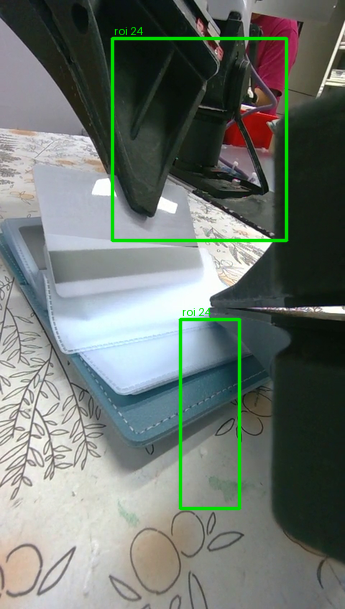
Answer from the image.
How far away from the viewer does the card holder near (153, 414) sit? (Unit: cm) 9.3cm
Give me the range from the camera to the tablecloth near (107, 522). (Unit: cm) 7.6cm
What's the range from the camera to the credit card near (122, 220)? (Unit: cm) 14.2cm
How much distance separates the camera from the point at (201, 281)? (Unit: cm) 16.6cm
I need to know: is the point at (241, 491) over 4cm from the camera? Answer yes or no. yes
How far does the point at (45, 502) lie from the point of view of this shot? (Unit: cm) 7.8cm
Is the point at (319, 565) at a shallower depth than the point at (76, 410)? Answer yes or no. yes
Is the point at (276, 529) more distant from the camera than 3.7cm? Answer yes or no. yes
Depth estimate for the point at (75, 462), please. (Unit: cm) 8.7cm
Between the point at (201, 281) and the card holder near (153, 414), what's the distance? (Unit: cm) 8.8cm
